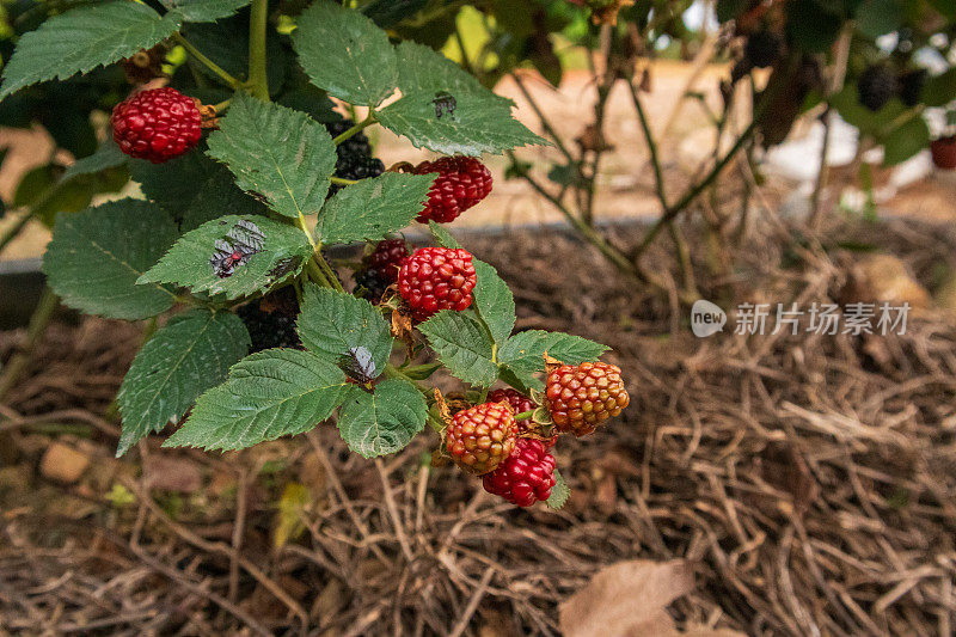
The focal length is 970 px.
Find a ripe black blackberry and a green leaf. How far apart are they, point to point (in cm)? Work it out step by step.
Ripe black blackberry: pixel (353, 155), depth ≈ 28.4 cm
Green leaf: pixel (265, 402), depth ≈ 21.9 cm
Gap in the image plane ≈ 6.7 cm
Depth gap = 28.4 - 21.9 = 6.5 cm
Straight-line distance = √(gap in the image plane² + depth gap²) = √(6.7² + 6.5²) = 9.3 cm
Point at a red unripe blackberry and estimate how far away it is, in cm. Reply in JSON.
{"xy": [157, 124], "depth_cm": 24.5}
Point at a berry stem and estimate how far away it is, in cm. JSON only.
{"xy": [207, 61], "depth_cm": 25.1}
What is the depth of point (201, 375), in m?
0.258
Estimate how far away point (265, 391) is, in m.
0.220
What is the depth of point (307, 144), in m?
0.246
